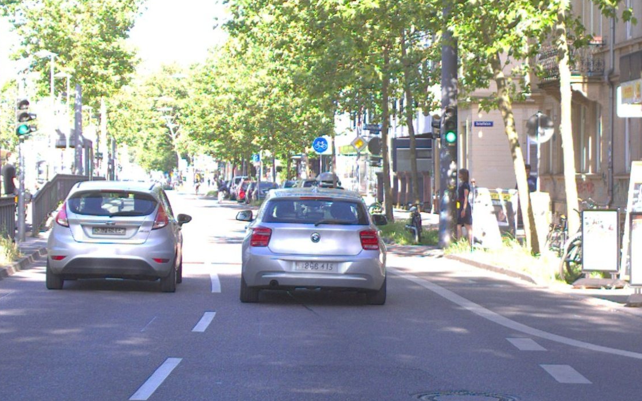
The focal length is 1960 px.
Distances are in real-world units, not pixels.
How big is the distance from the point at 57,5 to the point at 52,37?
3.88 feet

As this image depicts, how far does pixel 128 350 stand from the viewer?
17.1 metres

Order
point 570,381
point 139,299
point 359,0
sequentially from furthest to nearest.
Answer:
point 359,0, point 139,299, point 570,381

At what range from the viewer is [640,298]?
26.3 m

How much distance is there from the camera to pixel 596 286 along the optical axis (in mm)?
28323

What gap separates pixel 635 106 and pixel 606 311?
2334 cm

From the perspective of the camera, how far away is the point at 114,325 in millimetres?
20113

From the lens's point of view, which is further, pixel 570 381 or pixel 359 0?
pixel 359 0

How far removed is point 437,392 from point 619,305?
11.3m

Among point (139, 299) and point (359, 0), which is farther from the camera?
point (359, 0)

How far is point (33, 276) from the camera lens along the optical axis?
29169 mm

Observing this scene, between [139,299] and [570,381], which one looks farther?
[139,299]

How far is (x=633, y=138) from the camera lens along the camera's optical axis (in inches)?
2051

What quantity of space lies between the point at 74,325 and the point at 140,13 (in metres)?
51.3

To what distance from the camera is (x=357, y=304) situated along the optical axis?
24.4m

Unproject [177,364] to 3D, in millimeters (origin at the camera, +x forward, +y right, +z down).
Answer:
(16132, -1181, 1338)

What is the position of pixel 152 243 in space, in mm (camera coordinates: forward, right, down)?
(24699, -2111, 533)

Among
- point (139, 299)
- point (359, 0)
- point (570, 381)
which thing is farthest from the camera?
point (359, 0)

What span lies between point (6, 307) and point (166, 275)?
2875 millimetres

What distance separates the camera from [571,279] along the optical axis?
3023cm

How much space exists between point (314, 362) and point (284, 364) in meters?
0.43

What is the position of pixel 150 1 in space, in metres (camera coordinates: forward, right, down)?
(69.92, -6.06, -7.03)

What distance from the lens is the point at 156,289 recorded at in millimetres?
27142
